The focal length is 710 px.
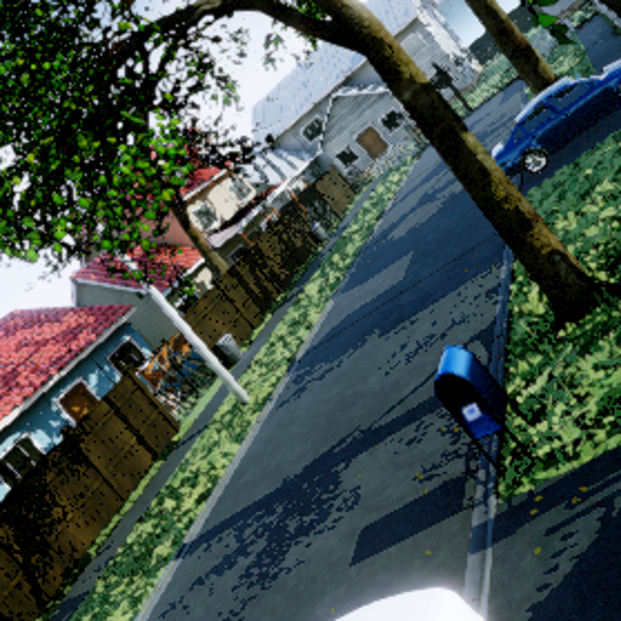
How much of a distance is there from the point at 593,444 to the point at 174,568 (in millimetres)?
8387

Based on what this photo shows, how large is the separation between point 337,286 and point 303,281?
5.26 m

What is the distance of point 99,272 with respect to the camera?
33334mm

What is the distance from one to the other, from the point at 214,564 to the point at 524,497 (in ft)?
20.0

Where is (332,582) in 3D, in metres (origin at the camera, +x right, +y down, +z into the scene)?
(0.22, 3.35, 9.22)

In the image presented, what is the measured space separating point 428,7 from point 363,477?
164 ft

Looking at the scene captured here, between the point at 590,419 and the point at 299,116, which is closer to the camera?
the point at 590,419

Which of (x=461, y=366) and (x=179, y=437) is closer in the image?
(x=461, y=366)

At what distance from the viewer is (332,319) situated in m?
21.3

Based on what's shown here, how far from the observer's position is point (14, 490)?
16.9m

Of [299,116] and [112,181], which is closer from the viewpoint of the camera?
[112,181]

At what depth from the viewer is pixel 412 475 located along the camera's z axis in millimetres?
10120

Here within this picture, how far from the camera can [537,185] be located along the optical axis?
59.2 ft

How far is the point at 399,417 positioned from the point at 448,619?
21.1 feet

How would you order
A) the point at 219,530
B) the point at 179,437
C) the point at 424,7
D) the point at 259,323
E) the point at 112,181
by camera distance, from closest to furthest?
the point at 112,181
the point at 219,530
the point at 179,437
the point at 259,323
the point at 424,7

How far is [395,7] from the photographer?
161 feet

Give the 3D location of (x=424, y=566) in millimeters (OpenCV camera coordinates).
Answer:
(1198, 2782, 8239)

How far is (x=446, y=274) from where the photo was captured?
17.1 m

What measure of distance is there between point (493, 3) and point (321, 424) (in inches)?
669

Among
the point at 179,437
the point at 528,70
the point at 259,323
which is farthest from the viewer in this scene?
the point at 259,323

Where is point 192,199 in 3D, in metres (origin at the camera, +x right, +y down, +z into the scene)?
(-6.39, -6.02, 37.11)

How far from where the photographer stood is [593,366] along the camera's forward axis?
9146mm

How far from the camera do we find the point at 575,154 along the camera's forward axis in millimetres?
17788
